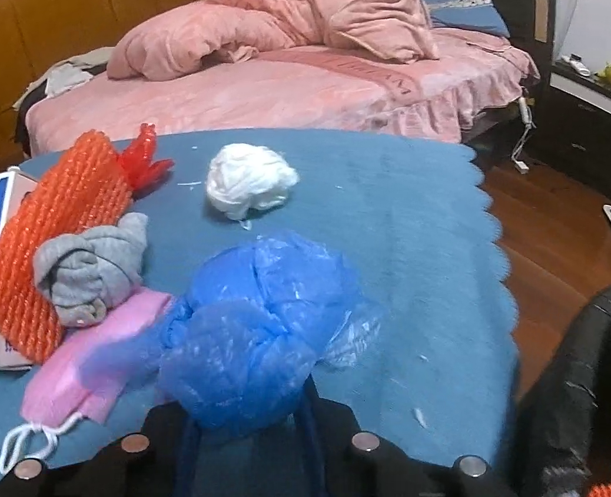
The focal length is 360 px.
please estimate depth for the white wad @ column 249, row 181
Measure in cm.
20.9 cm
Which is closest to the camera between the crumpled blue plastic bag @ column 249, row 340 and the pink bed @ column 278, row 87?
the crumpled blue plastic bag
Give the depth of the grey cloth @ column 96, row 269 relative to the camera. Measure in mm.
140 mm
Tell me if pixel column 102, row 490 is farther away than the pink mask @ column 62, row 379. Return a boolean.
false
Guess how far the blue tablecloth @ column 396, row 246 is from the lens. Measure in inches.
8.1 in
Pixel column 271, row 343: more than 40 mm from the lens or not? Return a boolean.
true
